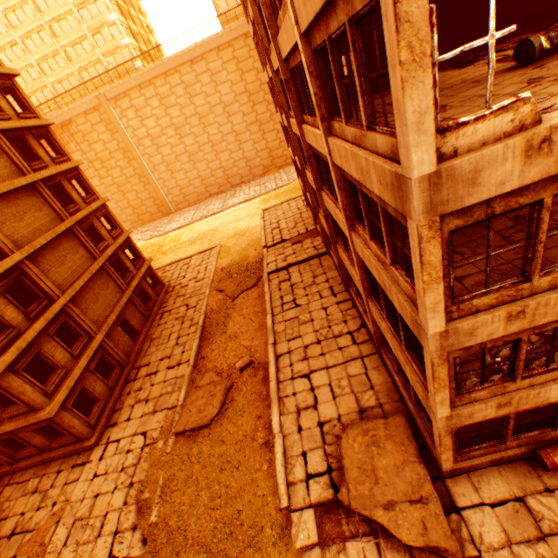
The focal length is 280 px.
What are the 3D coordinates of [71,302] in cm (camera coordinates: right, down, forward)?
(-1244, 138, 1669)

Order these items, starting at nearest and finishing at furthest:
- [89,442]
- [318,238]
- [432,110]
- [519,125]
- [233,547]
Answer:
[432,110], [519,125], [233,547], [89,442], [318,238]

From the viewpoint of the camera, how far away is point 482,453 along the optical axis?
8258mm

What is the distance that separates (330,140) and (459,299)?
16.6 feet

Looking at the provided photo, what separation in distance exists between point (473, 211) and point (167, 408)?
1650cm

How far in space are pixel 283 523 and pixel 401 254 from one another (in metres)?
9.34

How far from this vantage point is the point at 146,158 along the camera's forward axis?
43.8 metres

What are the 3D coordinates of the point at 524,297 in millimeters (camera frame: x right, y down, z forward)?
(4450, 340, 5059)

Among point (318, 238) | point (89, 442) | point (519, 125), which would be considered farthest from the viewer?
point (318, 238)

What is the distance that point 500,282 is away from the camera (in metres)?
4.94

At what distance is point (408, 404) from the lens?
10.2m

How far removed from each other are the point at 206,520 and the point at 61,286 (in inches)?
583

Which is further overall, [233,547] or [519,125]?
[233,547]

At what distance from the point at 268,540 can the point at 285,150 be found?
151 feet

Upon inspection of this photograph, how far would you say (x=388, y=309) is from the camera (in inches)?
354

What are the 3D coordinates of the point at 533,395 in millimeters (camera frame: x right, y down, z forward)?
(5985, 2741, 6570)

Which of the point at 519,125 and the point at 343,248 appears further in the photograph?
the point at 343,248

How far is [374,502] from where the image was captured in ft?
27.0

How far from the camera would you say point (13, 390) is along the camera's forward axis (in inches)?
499

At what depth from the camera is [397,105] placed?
333 cm

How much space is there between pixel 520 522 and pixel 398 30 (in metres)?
11.2

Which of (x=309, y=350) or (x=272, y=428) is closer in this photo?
(x=272, y=428)

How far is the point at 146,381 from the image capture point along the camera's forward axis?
17.8 metres
